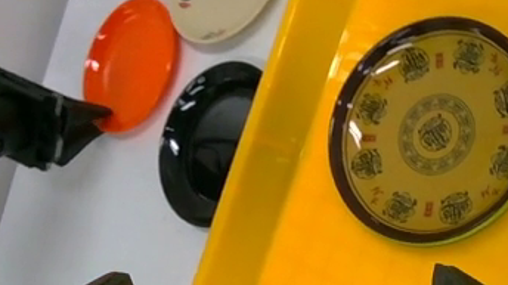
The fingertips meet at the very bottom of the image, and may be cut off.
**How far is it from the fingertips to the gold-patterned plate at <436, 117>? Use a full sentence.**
From the end effector fingertips to the gold-patterned plate at <436, 117> it is 270 mm.

